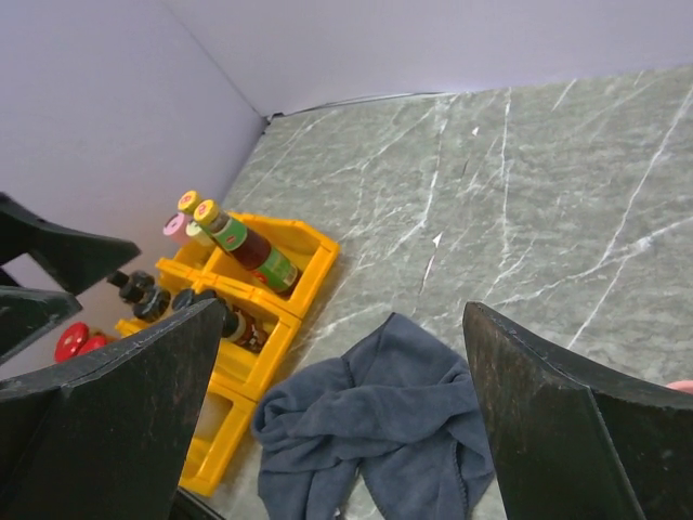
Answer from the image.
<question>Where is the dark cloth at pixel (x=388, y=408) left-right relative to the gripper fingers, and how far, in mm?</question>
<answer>40 millimetres to the right</answer>
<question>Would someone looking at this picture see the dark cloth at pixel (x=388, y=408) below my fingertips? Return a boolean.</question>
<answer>True</answer>
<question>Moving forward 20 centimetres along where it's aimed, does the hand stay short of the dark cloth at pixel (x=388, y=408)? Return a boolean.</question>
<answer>False</answer>
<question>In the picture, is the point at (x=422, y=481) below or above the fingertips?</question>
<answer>Below</answer>
